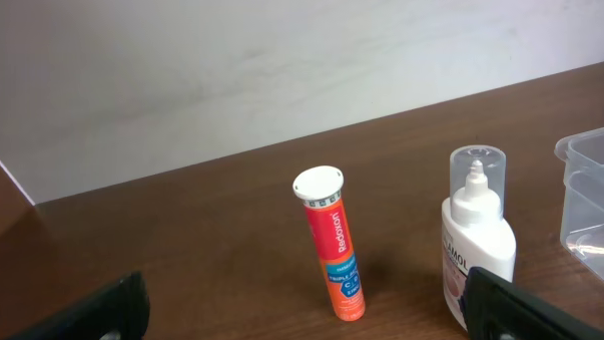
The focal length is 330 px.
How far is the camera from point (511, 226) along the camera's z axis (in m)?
0.314

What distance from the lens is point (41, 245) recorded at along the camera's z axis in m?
0.525

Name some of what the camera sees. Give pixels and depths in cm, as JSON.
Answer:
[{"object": "tube", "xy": [333, 246], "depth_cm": 23.2}, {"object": "bottle", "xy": [477, 242], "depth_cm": 19.6}]

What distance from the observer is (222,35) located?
1.823 feet

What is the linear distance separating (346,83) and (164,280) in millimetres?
435

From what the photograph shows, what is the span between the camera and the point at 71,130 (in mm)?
620

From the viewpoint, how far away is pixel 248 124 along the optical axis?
629 millimetres

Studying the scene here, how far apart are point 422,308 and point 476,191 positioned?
0.411 ft

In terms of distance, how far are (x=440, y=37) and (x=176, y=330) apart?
1.946 ft

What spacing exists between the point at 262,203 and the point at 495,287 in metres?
0.402

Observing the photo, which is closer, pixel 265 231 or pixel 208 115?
pixel 265 231

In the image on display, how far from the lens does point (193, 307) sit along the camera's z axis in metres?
0.332

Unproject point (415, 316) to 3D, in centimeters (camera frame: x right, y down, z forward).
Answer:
(9.2, 11.9, 26.1)

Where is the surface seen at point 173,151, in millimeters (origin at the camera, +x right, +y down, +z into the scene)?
(-253, -36, 647)

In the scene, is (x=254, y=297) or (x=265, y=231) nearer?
(x=254, y=297)

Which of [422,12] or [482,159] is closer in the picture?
[482,159]

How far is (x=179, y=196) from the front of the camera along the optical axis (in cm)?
55.1

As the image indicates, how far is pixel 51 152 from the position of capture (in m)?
0.639
